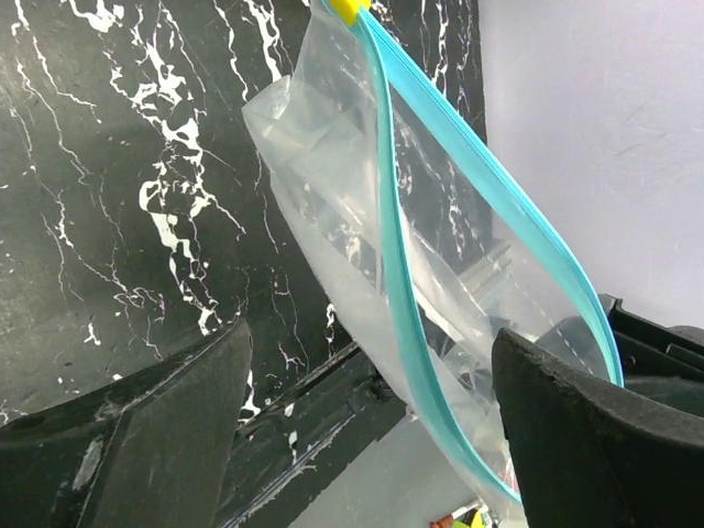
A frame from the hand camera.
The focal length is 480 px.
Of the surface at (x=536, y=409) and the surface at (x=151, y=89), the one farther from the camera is the surface at (x=151, y=89).
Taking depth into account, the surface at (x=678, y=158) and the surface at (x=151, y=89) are 62.2cm apart.
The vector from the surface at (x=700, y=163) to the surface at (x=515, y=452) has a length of 64.3cm.
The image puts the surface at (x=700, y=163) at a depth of 58.0cm.
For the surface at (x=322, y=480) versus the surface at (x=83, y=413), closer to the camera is the surface at (x=83, y=413).
